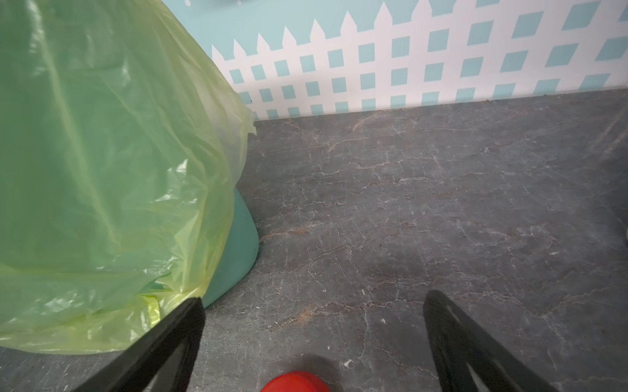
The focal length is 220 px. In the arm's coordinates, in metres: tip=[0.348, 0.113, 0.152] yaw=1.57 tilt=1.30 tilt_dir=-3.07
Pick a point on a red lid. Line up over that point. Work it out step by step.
Red lid: pixel (286, 380)
Where the gripper would land: (349, 378)
Error right in the picture ≈ -0.046 m
Error up in the picture ≈ -0.004 m
Picture right, in the arm's axes = (cos(yaw), sin(yaw)) = (cos(1.57), sin(1.57)) = (0.001, 1.000)
Picture up, in the arm's axes = (-sin(yaw), cos(yaw)) = (-1.000, 0.001)
Move = error right × picture right + error up × picture up = -0.046 × (0.001, 1.000) + (-0.004) × (-1.000, 0.001) = (0.004, -0.046) m
New position = tip + move = (0.348, 0.113) + (0.004, -0.046) = (0.352, 0.067) m
Distance to move = √(0.004² + (-0.046)²) = 0.046 m
Already lined up (within 0.02 m)? 0.046 ≥ 0.02, so no
